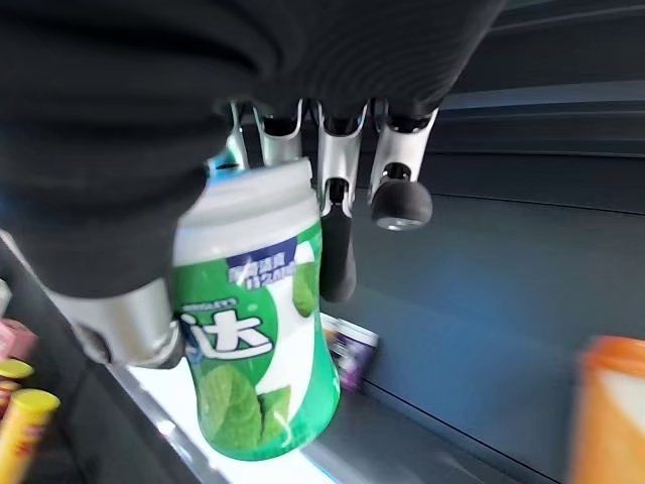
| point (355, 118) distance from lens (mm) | 113 |
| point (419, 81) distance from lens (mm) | 67 |
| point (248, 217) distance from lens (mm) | 83 |
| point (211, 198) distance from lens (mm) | 79 |
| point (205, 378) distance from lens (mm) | 101 |
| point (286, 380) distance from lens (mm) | 102 |
